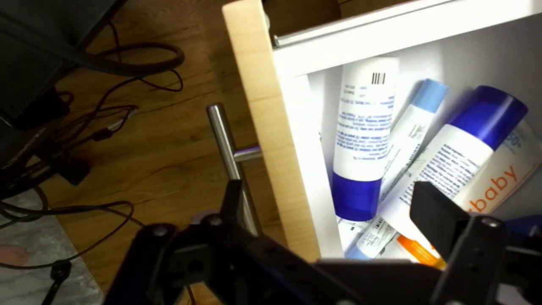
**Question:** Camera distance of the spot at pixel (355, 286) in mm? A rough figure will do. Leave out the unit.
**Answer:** 85

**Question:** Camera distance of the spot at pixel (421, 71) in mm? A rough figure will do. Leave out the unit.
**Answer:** 241

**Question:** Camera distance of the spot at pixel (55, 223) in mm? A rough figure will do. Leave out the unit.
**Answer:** 1083

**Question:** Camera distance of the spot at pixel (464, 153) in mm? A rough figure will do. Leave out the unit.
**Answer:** 234

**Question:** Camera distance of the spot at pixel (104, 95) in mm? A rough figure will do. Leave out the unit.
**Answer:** 911

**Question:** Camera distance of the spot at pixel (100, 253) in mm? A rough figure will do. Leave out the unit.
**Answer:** 1132

